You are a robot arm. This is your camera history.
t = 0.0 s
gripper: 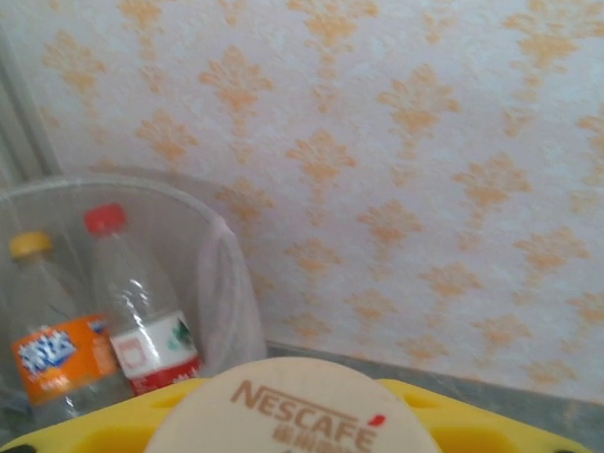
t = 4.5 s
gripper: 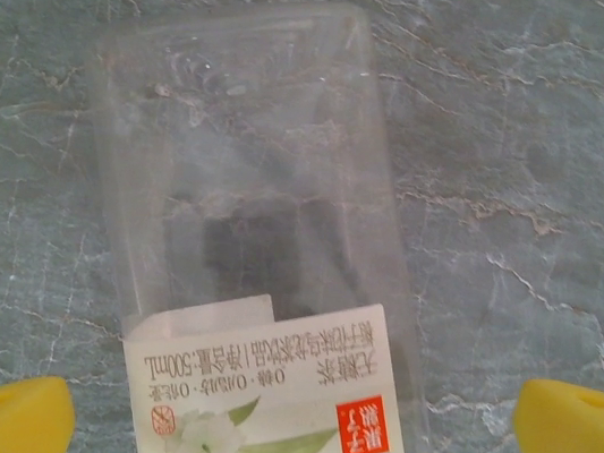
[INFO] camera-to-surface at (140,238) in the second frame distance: 13.9 centimetres
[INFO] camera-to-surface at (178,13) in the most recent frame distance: 14.5 centimetres
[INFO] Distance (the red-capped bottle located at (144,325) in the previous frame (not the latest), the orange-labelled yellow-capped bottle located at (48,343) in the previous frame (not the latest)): 7.1 centimetres
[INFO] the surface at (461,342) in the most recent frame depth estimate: 15.3 centimetres
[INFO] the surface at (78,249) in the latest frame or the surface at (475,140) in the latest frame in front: the surface at (78,249) in the latest frame
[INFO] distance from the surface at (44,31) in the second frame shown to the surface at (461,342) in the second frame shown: 17.1 centimetres
